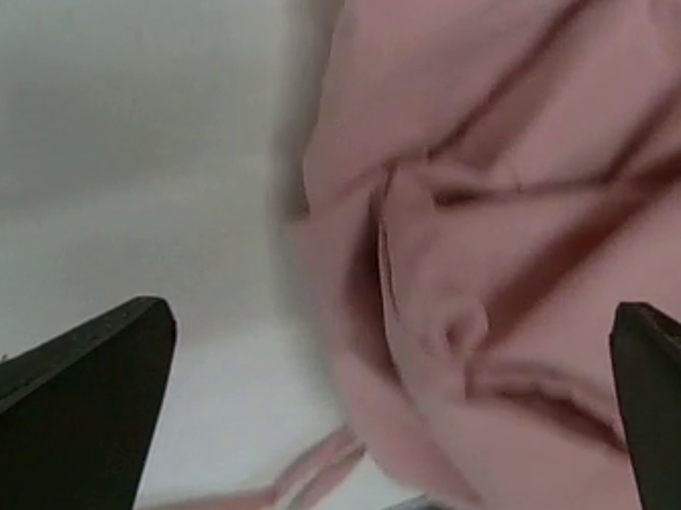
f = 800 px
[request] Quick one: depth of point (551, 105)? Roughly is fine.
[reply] approximately 25 centimetres
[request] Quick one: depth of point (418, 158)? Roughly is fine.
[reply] approximately 26 centimetres
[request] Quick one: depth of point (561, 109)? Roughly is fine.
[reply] approximately 25 centimetres
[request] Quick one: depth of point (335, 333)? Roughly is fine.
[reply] approximately 27 centimetres
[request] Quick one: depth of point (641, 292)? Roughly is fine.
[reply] approximately 24 centimetres
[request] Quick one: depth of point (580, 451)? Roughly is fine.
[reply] approximately 24 centimetres
